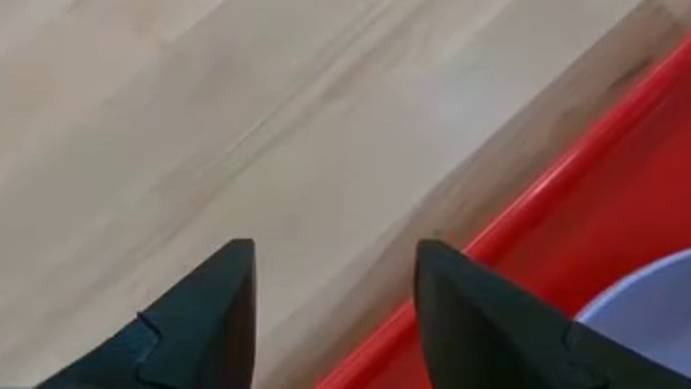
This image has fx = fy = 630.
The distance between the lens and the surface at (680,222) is 33.3 cm.
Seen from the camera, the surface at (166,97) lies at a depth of 28.8 cm.
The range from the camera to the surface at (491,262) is 31.0 cm.
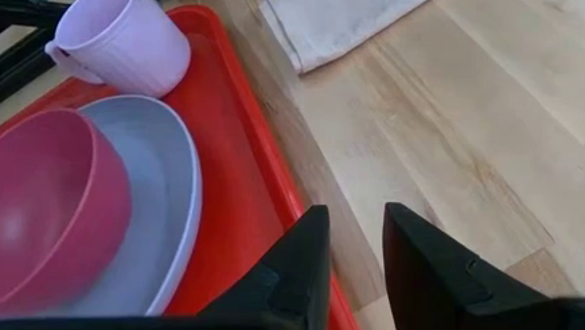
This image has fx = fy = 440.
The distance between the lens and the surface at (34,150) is 35.1 cm.
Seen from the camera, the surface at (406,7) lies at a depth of 34.1 cm.
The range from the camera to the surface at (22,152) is 35.0 cm.
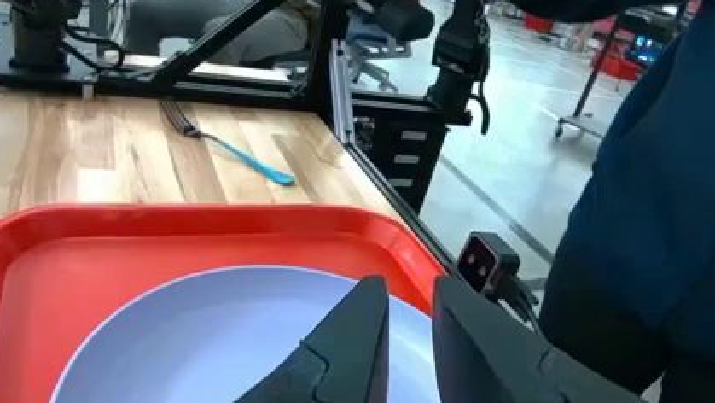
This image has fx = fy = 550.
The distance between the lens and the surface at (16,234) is 40.7 cm.
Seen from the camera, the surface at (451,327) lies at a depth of 8.8 cm.
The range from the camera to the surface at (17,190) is 48.1 cm.
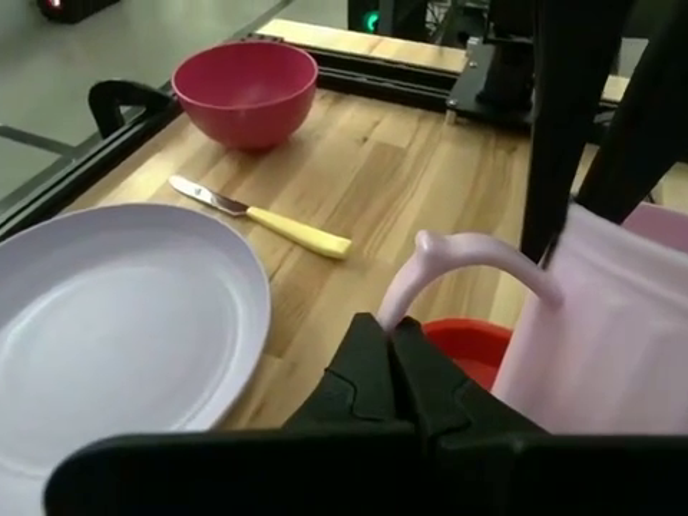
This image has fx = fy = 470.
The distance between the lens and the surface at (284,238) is 42.6 cm.
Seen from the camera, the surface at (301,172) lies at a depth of 49.3 cm.
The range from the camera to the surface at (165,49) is 281.9 cm.
